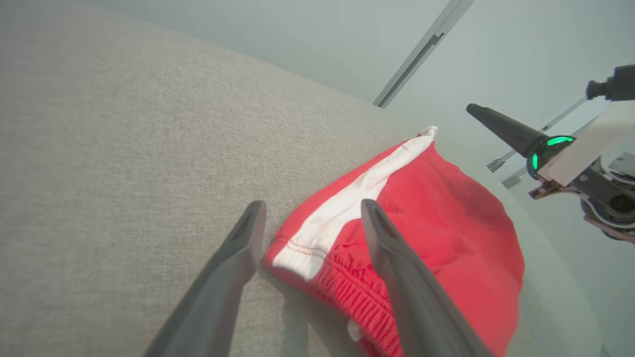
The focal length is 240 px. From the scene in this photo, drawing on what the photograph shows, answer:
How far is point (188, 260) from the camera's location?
11.3 cm

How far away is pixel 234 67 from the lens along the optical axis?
0.249 metres

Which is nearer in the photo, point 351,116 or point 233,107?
point 233,107

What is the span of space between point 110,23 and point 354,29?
53.3 cm

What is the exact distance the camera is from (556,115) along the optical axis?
108.0 centimetres

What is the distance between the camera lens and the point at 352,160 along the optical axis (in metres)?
0.236

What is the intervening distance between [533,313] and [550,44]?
0.950 metres

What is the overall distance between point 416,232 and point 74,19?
0.319m

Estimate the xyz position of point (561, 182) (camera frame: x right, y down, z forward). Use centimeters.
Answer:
(20.9, -0.6, 19.9)

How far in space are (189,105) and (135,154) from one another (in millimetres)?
61

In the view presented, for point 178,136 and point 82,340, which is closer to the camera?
point 82,340

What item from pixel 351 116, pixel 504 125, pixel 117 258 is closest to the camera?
pixel 117 258

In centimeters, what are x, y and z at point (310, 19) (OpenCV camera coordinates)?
(-1.3, -38.6, 54.4)

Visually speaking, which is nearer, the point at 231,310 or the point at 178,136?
the point at 231,310

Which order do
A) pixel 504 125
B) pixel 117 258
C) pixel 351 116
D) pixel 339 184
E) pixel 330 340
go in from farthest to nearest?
1. pixel 351 116
2. pixel 504 125
3. pixel 339 184
4. pixel 330 340
5. pixel 117 258

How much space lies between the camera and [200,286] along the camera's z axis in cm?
6.4

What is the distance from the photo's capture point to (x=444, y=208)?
0.816ft

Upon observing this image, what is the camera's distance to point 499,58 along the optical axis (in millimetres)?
760

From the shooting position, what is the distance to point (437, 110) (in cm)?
89.7

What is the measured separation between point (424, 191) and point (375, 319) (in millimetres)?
177

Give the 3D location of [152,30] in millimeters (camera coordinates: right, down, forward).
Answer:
(-156, -151, 223)

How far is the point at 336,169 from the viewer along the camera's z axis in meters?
0.214

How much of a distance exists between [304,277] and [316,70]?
64.3 cm
